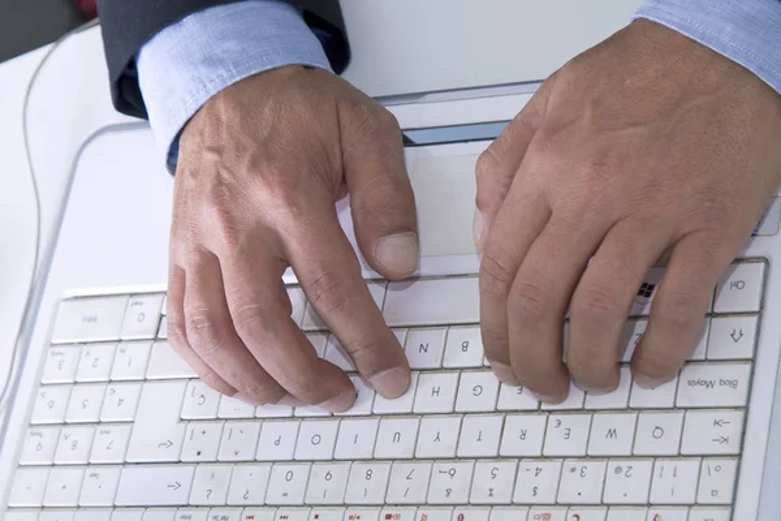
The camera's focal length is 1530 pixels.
Roughly how far is the keyboard key near (432, 302) from the spot at (250, 196) in the actual scene, in centimeters? -> 10.9 centimetres
Find the depth of the keyboard key near (432, 302). In centimeters, please. -> 73.0 centimetres
What distance separates the spot at (320, 239) from the camera, in centimeters? -> 74.2 centimetres
Depth estimate for the spot at (560, 430), please. In centimeters, please. -> 68.1 centimetres
Quick one: depth of the spot at (333, 130), in centimeters? -> 77.5 centimetres
Tell me how far into the scene the spot at (250, 196) sits, measured from the camera. In centimeters, please. -> 76.3 centimetres
